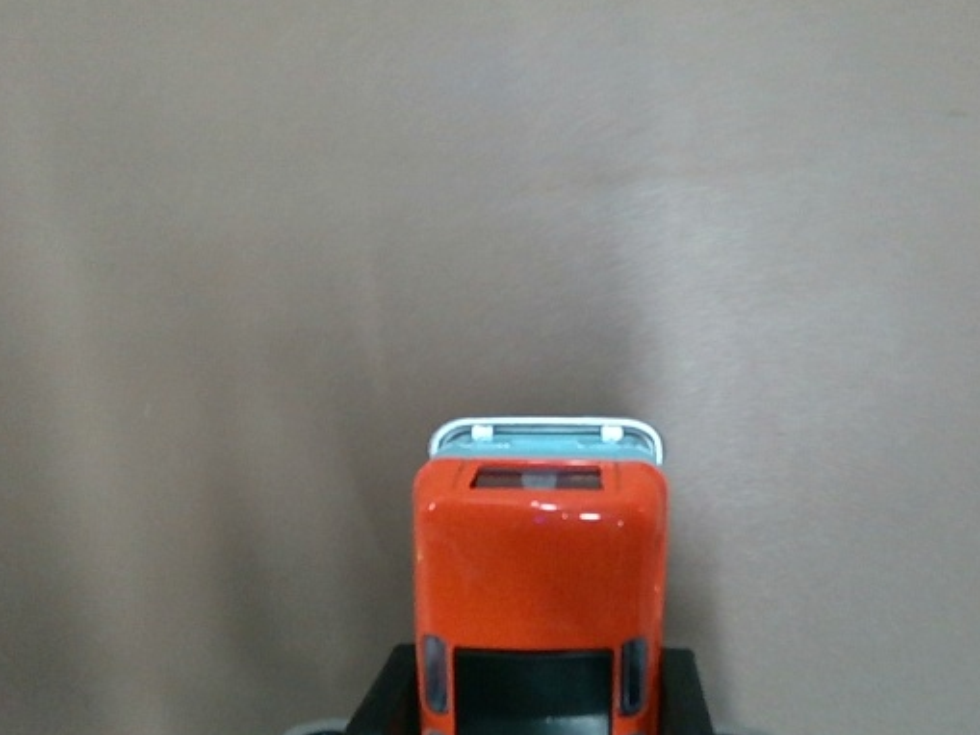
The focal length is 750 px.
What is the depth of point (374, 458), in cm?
17.8
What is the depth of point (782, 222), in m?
0.18
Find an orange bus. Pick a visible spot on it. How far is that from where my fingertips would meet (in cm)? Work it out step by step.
Where the fingertips would meet: at (548, 691), depth ≈ 16.4 cm
Orange bus: at (540, 512), depth ≈ 12.6 cm
Forward = object depth - fingertip depth = 12.6 - 16.4 = -3.8 cm
Right of the fingertips ≈ 0.1 cm
Down from the fingertips ≈ -4.4 cm
Distance = √(forward² + right² + down²) = √((-3.8)² + 0.1² + (-4.4)²) = 5.8 cm
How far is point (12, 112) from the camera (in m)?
0.17
